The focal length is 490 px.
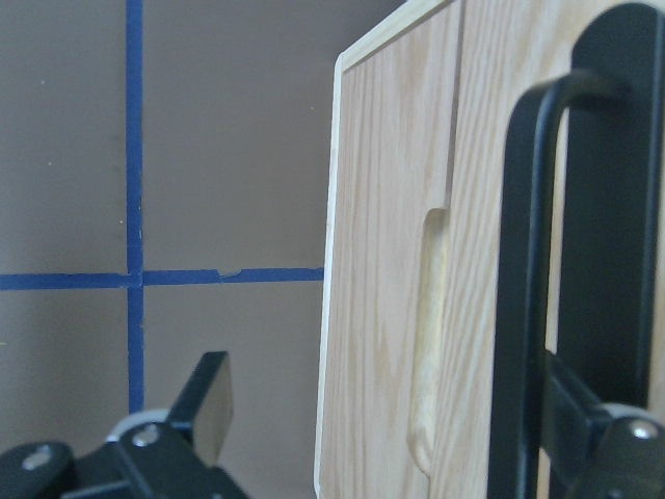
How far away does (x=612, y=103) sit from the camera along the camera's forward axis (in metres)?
0.131

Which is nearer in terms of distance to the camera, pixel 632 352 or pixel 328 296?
pixel 632 352

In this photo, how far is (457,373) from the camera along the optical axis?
203mm

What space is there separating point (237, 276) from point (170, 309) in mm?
50

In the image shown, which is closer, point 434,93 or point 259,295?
point 434,93

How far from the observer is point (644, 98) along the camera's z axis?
125 mm

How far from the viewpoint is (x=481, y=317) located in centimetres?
18.9

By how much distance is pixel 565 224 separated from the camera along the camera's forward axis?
149mm

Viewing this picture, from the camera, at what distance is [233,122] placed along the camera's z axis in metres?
0.335

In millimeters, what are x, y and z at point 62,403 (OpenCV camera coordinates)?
(-182, 102, 316)

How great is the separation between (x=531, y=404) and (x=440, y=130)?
0.132m

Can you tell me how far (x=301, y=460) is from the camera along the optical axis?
37.9 centimetres

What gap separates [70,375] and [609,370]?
314 mm

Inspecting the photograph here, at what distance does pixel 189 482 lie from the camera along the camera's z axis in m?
0.079

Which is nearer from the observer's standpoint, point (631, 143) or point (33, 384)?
point (631, 143)

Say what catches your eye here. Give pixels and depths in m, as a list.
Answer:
- handle (520, 313): 0.127 m

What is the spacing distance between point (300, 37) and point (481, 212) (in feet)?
0.728

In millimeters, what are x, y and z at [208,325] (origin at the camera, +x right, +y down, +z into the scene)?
(-94, 55, 344)
